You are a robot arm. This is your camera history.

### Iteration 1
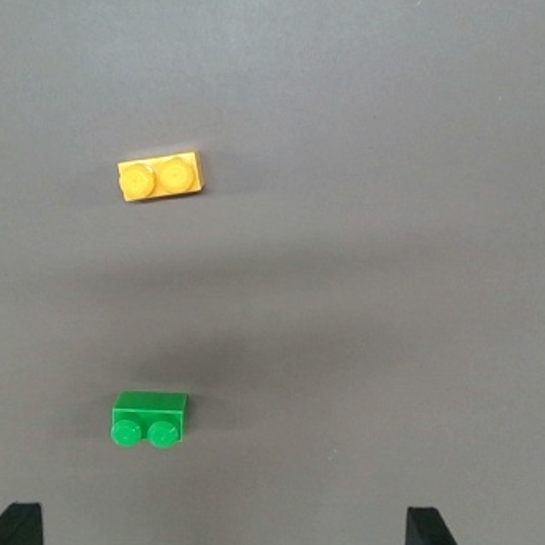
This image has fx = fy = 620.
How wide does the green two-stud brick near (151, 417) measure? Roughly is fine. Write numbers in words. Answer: Sixty-five millimetres.

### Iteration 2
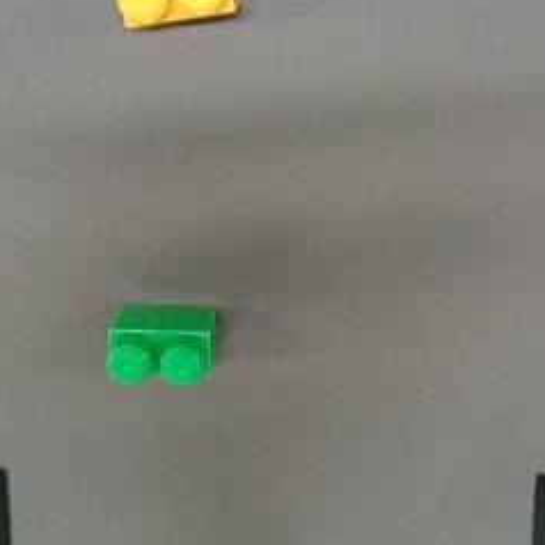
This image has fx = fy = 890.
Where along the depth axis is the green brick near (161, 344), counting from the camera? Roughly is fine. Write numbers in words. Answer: Five hundred thirty-six millimetres.
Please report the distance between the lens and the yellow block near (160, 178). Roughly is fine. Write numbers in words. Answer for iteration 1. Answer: Four hundred eighty-five millimetres.
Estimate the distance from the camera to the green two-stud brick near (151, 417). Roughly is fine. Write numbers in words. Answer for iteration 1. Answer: Five hundred thirty-seven millimetres.
